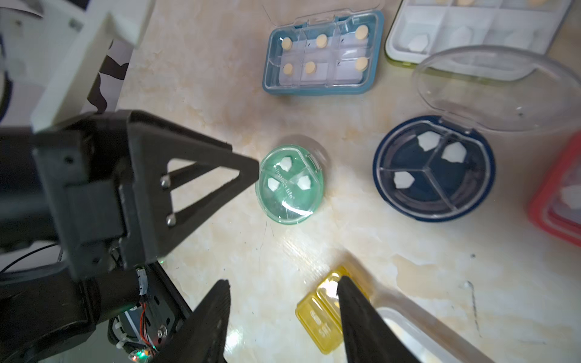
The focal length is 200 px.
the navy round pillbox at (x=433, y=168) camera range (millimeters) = 157
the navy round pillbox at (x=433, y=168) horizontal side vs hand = right
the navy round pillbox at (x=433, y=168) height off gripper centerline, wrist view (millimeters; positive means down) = -24
